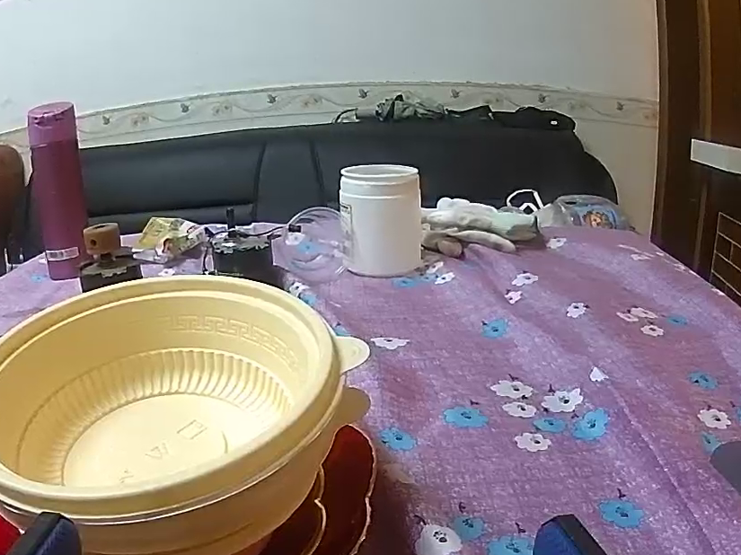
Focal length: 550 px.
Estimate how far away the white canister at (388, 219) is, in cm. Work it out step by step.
Actual span ≈ 8.0 cm
Opposite edges: (343, 222), (420, 218)
Span in pixels = √((420 - 343)² + (222 - 218)²) = 77 px
Depth = focal length · actual span / span in pixels = 550 · 8.0 / 77 = 57.1 cm
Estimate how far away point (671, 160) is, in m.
1.329
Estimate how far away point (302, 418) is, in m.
0.167
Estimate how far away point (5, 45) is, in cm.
160.8
